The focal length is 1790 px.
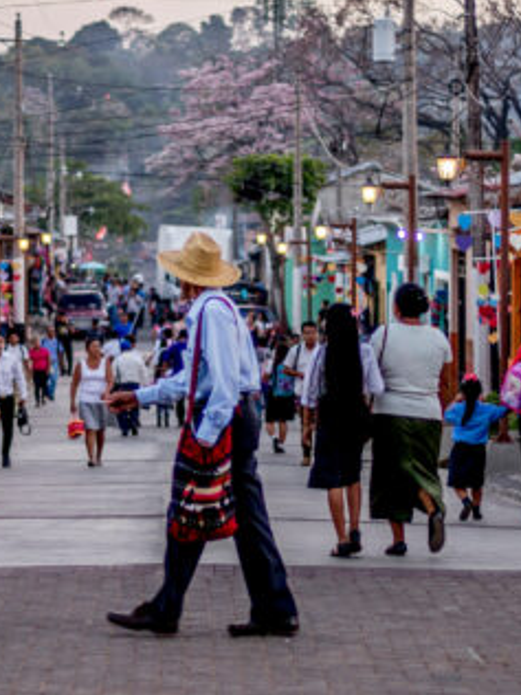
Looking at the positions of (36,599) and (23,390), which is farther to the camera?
(23,390)

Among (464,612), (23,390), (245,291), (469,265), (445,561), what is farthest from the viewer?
(245,291)

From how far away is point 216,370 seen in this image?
8.58 meters

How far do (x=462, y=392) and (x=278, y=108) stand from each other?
55577mm

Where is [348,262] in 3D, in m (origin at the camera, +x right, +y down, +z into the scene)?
(3.05, -2.94, 62.22)

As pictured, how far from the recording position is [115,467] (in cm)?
2250

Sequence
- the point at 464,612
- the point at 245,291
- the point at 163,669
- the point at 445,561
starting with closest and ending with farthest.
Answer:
the point at 163,669
the point at 464,612
the point at 445,561
the point at 245,291

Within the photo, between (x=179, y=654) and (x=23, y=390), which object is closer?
(x=179, y=654)

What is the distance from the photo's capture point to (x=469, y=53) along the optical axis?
3346 cm

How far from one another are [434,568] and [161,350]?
20.9m

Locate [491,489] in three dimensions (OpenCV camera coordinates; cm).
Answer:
(253, 155, 1990)

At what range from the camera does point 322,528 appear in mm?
14189

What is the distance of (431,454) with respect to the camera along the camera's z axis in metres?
11.6

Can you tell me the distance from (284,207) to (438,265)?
1912cm

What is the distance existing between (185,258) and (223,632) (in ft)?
6.18

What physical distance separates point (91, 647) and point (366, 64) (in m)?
49.2

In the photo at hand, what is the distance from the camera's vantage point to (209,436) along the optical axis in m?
8.47

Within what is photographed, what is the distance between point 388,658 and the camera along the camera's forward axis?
839 centimetres

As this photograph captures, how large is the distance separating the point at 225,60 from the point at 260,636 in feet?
220

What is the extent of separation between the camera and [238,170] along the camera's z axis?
68.0 m

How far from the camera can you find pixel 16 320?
54307 mm

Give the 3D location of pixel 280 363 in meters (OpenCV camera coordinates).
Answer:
(0.28, 0.23, 25.46)
